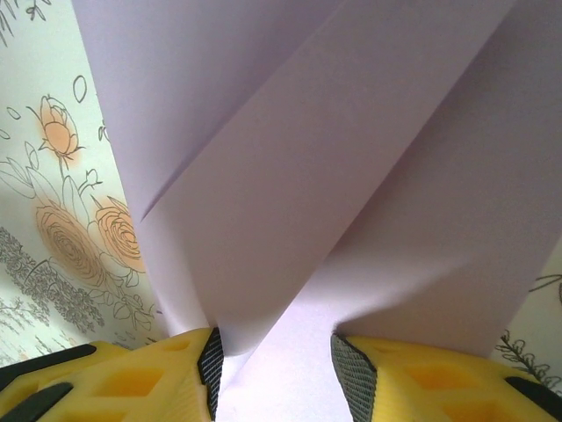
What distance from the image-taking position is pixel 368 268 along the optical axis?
74mm

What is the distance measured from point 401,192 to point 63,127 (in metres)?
0.098

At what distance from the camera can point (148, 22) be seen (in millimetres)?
69

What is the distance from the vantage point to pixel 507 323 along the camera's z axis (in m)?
0.065

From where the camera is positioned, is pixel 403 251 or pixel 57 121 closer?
pixel 403 251

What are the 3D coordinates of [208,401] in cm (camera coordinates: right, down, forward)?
(-1.8, 4.6, 8.2)

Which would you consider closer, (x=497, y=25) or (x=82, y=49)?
(x=497, y=25)

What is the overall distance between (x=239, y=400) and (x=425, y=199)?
110 millimetres

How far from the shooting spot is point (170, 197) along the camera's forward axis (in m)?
0.089

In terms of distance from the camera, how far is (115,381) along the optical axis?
0.067 meters

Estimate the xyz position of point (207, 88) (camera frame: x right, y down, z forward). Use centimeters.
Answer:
(-1.5, -2.5, 7.0)

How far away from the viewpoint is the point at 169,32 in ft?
0.223

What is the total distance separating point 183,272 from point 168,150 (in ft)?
0.123

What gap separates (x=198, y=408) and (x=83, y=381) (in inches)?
0.93

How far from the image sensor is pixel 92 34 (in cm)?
7.8

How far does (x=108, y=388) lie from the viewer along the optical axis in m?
0.064

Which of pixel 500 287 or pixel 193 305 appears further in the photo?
pixel 193 305

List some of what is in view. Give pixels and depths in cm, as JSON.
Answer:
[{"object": "paper", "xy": [307, 176], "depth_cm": 6.8}]
